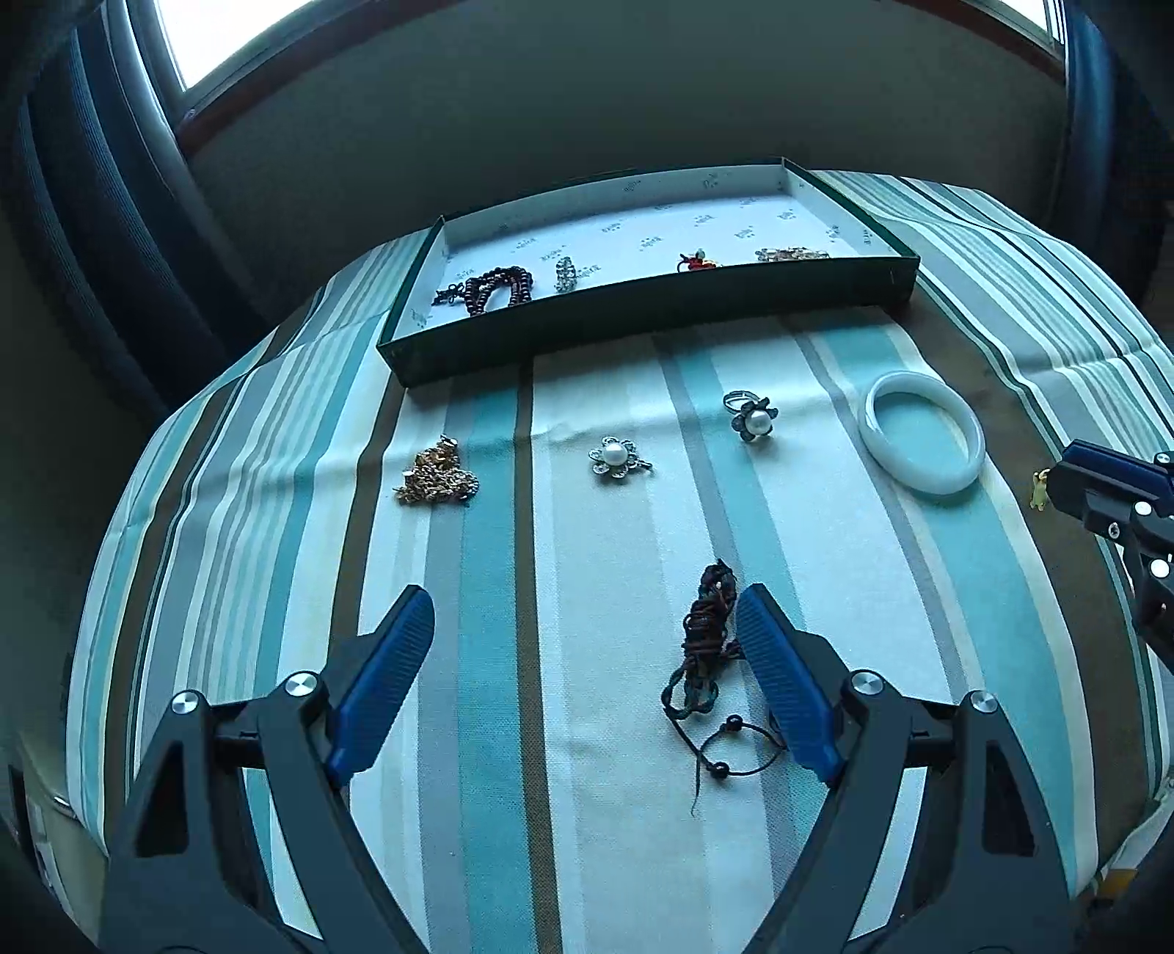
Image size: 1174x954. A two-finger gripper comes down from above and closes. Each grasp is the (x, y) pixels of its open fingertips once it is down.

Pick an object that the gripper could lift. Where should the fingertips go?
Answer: [[680, 442], [822, 414]]

